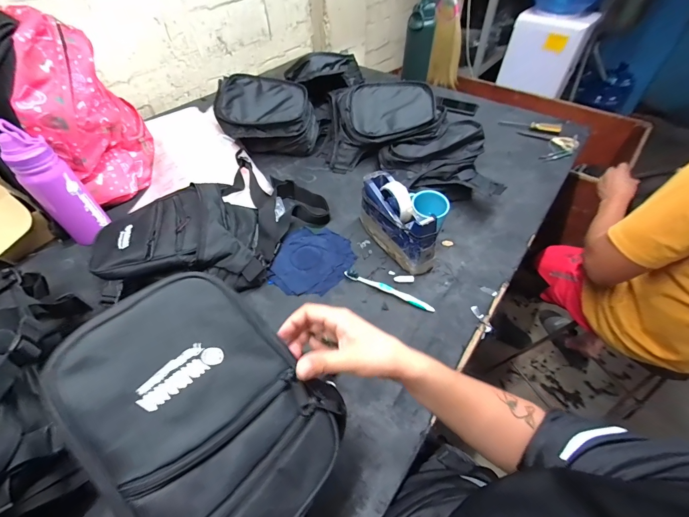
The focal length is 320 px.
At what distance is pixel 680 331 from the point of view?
61.3cm

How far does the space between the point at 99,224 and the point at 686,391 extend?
2039mm

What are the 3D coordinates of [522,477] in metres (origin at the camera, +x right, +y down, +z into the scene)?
(0.150, 0.184, 0.266)

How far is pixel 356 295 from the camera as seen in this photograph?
1.968ft

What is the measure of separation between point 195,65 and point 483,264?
3.926 feet

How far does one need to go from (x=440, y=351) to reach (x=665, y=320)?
49.7cm

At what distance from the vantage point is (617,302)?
72.4 cm

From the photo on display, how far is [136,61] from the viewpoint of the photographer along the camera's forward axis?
1.007 meters

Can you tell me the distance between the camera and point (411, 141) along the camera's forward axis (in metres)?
0.832

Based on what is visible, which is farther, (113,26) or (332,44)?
(332,44)

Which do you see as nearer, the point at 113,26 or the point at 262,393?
the point at 262,393

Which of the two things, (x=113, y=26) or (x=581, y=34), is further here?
(x=581, y=34)

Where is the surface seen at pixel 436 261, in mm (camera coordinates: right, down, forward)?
(189, 5, 647)

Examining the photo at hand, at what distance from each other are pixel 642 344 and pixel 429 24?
3.287ft

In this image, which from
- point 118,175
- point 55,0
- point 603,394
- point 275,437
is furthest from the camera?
point 603,394

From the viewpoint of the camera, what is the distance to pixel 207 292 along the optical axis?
0.274m

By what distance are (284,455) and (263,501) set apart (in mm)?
34

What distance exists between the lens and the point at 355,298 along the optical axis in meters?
0.597

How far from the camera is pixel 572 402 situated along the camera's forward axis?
1.245m

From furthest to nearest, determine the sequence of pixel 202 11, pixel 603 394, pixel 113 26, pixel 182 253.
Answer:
pixel 603 394 > pixel 202 11 > pixel 113 26 > pixel 182 253

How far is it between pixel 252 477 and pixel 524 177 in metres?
0.929

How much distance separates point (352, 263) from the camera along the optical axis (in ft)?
2.112

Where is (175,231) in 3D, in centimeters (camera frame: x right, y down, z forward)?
(-31.5, -5.1, 58.9)
